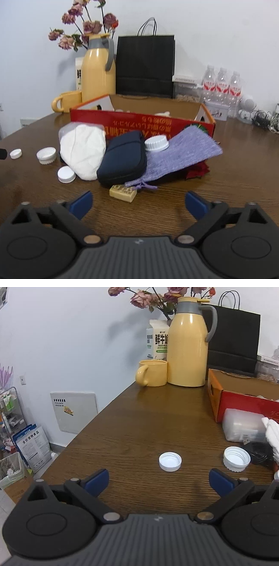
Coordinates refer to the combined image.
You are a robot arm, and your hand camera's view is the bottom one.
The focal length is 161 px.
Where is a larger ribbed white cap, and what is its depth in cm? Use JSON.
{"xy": [237, 459], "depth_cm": 20.5}
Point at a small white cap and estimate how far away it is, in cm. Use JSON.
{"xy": [170, 461], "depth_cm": 20.8}
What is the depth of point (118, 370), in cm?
79.3
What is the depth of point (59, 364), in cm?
82.7
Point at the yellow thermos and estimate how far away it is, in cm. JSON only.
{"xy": [189, 345], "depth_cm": 43.6}
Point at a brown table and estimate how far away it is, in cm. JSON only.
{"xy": [128, 426], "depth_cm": 29.8}
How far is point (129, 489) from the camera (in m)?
0.181
